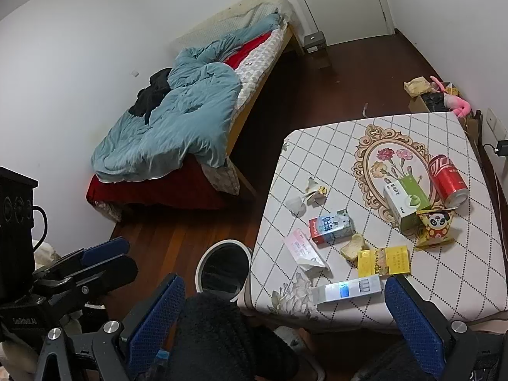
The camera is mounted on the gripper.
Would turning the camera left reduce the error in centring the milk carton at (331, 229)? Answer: No.
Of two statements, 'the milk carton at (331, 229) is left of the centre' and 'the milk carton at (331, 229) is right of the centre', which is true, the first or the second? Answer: The second.
